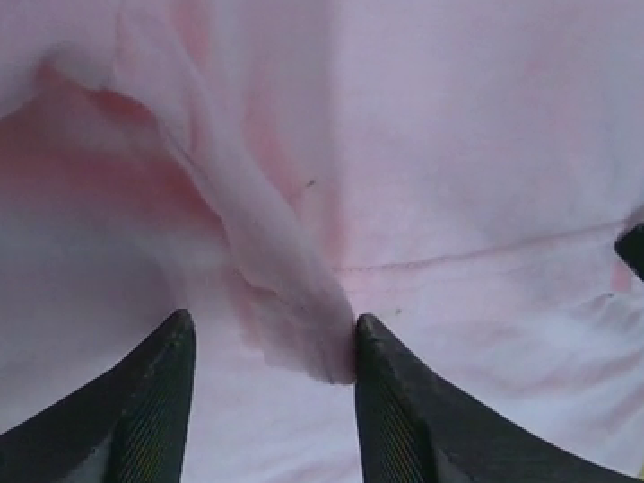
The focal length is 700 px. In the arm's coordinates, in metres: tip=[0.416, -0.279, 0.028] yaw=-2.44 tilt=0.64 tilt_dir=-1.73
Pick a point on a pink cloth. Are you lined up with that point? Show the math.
Pink cloth: at (278, 70)
Where the gripper would land if it went straight down: (252, 315)
Error right in the image ≈ 0.005 m
Error up in the image ≈ 0.053 m
Image right, in the arm's axes = (cos(yaw), sin(yaw)) = (cos(-2.44), sin(-2.44)) = (-0.764, -0.645)
Image up, in the arm's axes = (-sin(yaw), cos(yaw)) = (0.645, -0.764)
Move = error right * image right + error up * image up = 0.005 * (-0.764, -0.645) + 0.053 * (0.645, -0.764) = (0.030, -0.044) m
Target = tip + move = (0.416, -0.279) + (0.030, -0.044) = (0.446, -0.323) m
Distance to move = sqrt(0.030^2 + (-0.044)^2) = 0.053 m
Lined up (within 0.02 m)? 0.053 >= 0.02, so no
